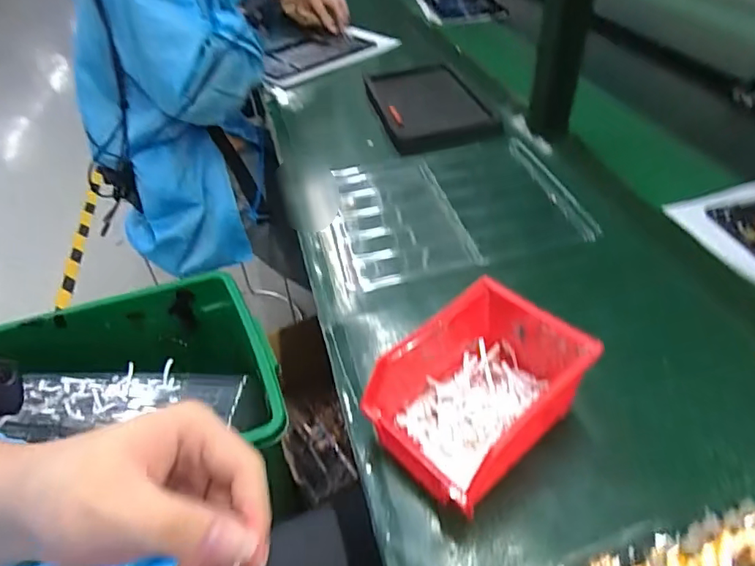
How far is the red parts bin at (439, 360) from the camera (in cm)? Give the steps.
Endpoints: (552, 314), (403, 469)
Actual span ≈ 15.8 cm
Span in the image = sqrt((552 - 403)^2 + (469 - 314)^2) = 215 px
Focal length ≈ 520 px
Distance = focal length * actual span / span in the image = 520 * 15.8 / 215 = 38.2 cm
